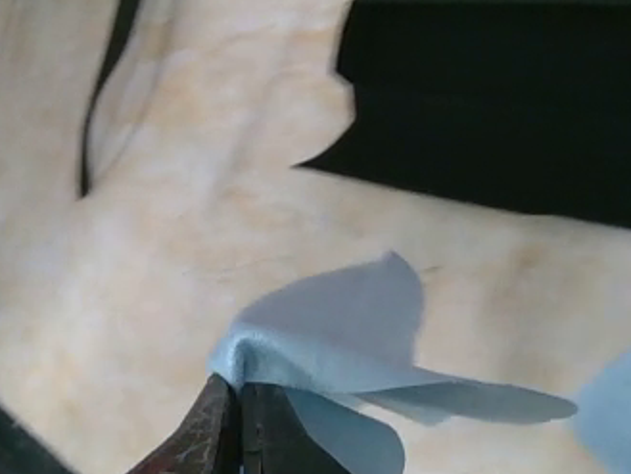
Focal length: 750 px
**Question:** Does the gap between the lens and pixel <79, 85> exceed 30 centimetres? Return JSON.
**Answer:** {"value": true}

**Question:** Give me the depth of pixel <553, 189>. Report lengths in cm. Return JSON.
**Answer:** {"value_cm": 30.4}

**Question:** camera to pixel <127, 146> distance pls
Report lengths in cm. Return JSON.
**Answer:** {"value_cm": 44.7}

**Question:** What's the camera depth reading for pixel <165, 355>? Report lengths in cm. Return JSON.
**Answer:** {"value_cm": 39.8}

